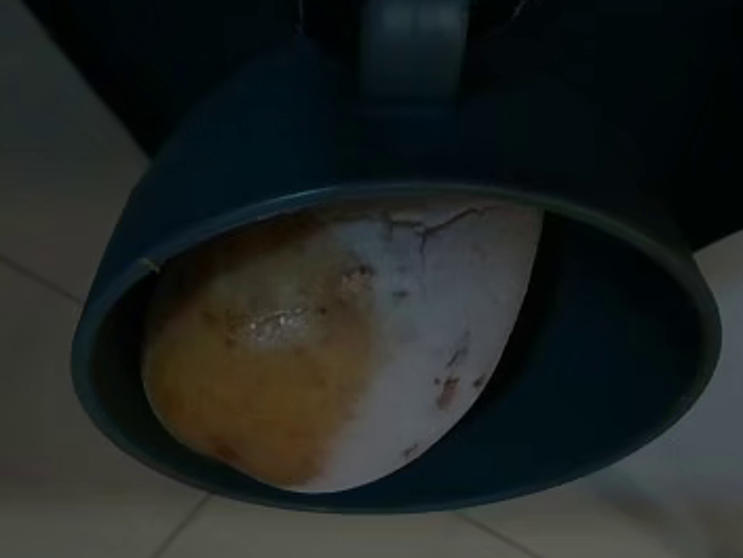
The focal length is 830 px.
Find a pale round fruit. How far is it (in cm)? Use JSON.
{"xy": [336, 341], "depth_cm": 10.5}
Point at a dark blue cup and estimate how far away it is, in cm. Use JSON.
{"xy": [611, 341], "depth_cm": 13.1}
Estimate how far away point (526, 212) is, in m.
0.117
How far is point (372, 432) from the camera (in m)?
0.111
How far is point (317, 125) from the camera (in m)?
0.083
